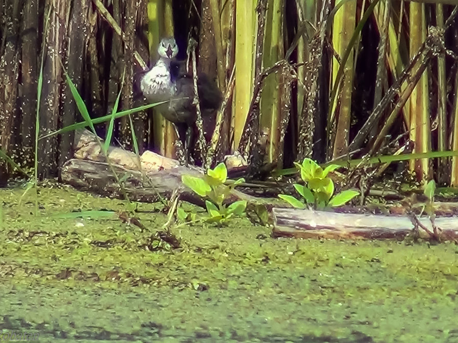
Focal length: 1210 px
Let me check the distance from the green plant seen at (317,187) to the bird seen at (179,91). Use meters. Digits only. 1.0
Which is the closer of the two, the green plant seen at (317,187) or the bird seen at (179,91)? green plant
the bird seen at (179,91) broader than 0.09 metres Yes
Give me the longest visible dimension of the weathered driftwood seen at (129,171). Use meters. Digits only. 0.4
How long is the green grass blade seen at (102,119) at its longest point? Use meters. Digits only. 0.3
